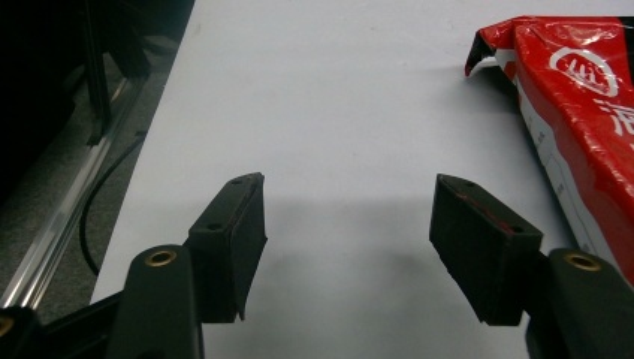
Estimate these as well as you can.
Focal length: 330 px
(1) Estimate the distance from the camera to the point at (100,326). Give it in m.
Solution: 0.063 m
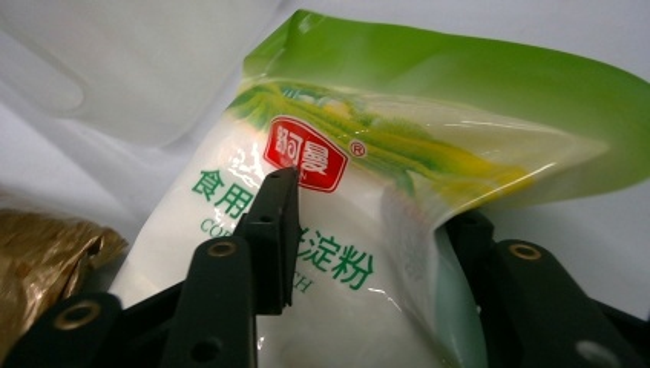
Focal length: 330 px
(2) Estimate the distance from the camera to the point at (57,134). Give it in m.
Solution: 0.187 m
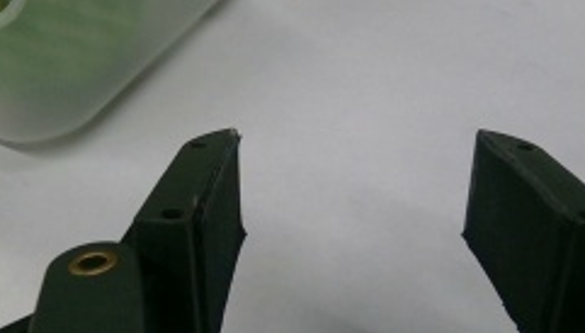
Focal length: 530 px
(3) Estimate the distance from the camera to the point at (484,326). Give it in m.
Solution: 0.128 m
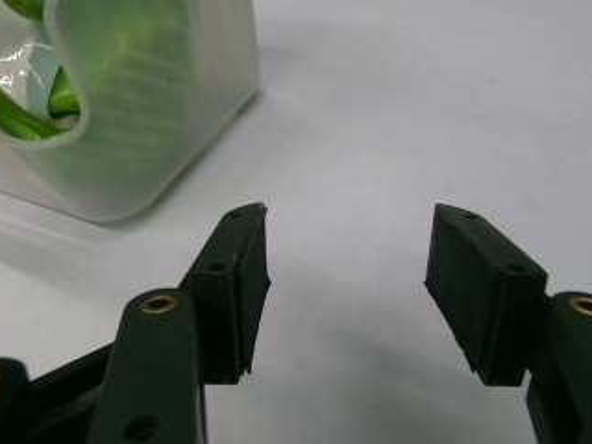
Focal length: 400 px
(4) Estimate the distance from the camera to the point at (93,191). Give it in m.
Solution: 0.159 m
